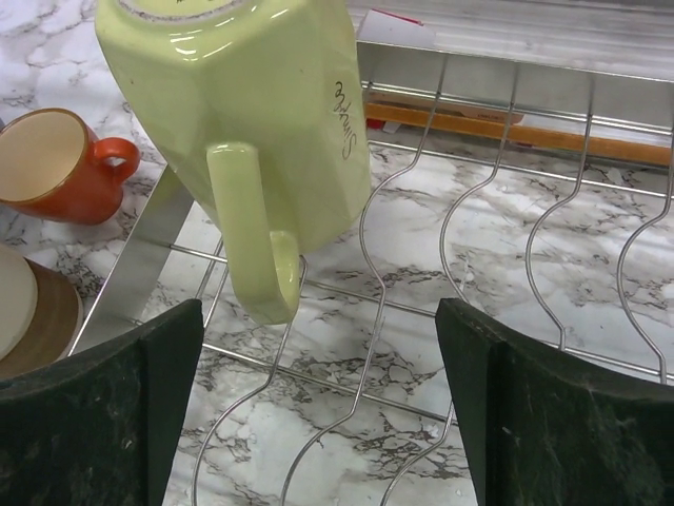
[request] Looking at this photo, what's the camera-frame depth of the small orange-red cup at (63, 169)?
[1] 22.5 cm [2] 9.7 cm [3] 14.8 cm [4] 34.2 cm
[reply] [1] 22.5 cm
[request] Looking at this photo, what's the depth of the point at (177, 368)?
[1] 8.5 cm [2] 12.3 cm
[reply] [2] 12.3 cm
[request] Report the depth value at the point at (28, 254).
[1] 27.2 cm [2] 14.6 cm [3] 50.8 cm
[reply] [1] 27.2 cm
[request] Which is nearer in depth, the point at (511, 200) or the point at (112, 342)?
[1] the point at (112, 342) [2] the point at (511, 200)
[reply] [1] the point at (112, 342)
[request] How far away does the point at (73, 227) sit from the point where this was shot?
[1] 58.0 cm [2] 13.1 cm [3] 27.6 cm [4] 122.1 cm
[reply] [3] 27.6 cm
